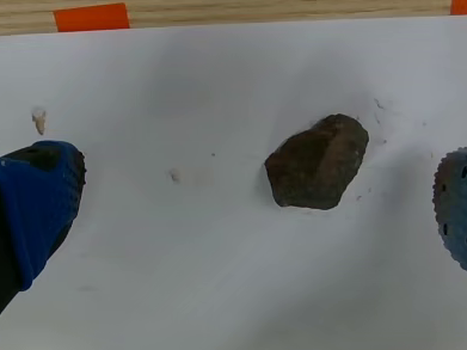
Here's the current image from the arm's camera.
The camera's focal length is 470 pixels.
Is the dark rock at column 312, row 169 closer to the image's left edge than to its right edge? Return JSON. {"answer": "no"}
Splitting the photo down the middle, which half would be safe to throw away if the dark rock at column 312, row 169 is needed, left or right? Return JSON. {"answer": "left"}
